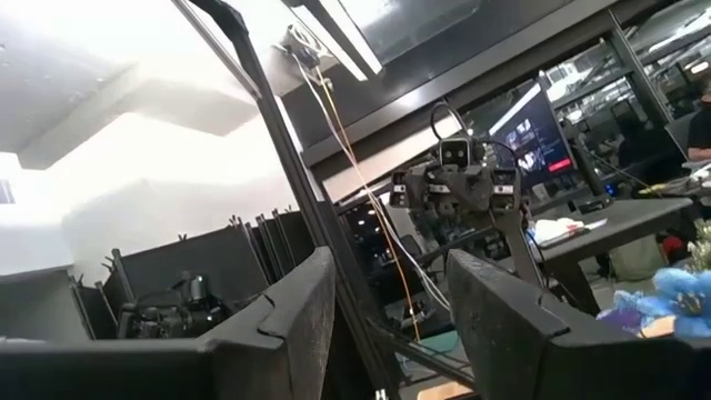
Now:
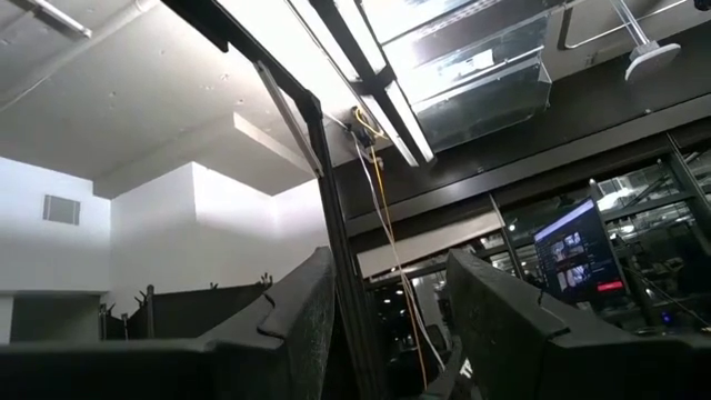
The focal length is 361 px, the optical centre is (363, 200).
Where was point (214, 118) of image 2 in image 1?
[135, 59]
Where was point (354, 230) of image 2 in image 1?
[314, 158]
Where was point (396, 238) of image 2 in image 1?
[357, 159]
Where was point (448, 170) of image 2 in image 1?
[400, 80]
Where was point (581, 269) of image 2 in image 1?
[533, 154]
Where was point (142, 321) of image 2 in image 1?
[118, 285]
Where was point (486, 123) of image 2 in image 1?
[431, 24]
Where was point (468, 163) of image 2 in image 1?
[419, 70]
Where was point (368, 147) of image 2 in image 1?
[313, 68]
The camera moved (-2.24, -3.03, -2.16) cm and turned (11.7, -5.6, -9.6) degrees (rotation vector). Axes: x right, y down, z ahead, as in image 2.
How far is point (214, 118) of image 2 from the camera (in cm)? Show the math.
In image 1: (135, 59)
Lens distortion: small
Without the rotation = (135, 59) rotated by (-11.7, 5.6, 9.6) degrees = (211, 115)
Disparity in x = 211 - 214 = -3 px, too small to triangulate
Depth by eye: about 305.5 cm
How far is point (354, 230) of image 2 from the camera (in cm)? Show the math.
In image 1: (314, 158)
Lens distortion: small
Without the rotation = (314, 158) rotated by (-11.7, 5.6, 9.6) degrees = (351, 227)
Disparity in x = 351 - 354 = -3 px, too small to triangulate
Depth by eye: about 395.6 cm
